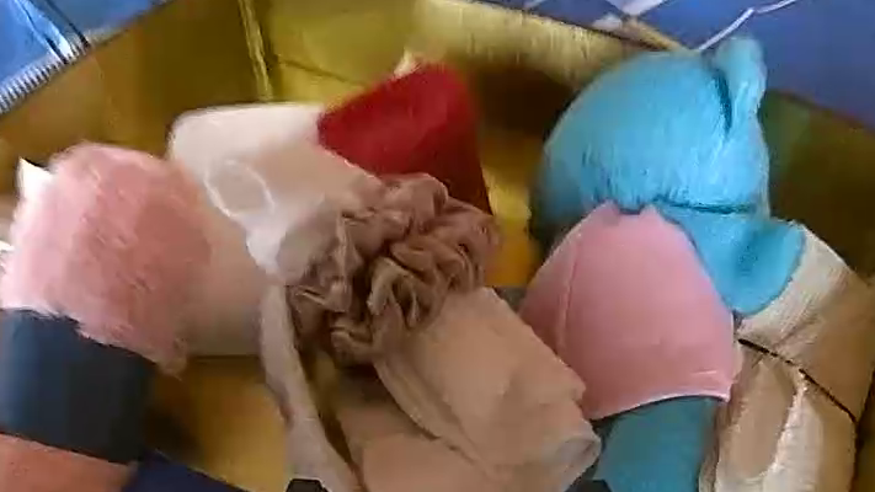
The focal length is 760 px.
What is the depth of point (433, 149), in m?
0.22
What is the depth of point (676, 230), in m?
0.19
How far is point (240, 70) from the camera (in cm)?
31.5
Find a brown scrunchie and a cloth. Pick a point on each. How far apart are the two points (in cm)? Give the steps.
Brown scrunchie: at (417, 246), depth ≈ 17.1 cm
Cloth: at (623, 301), depth ≈ 18.1 cm
Offset across the image ≈ 5.1 cm
Depth offset = 18.1 − 17.1 = 1.0 cm
Straight-line distance = √(offset across the image² + depth offset²) = √(5.1² + 1.0²) = 5.2 cm
